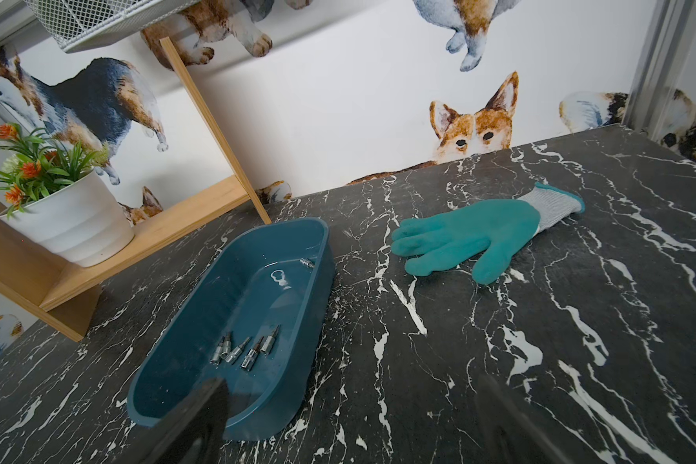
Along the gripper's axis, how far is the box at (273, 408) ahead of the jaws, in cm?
6.9 centimeters.
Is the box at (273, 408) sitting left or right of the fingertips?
Left.
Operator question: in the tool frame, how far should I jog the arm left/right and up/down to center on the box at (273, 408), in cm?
6.6 centimeters to the left, then 12.0 centimeters down.
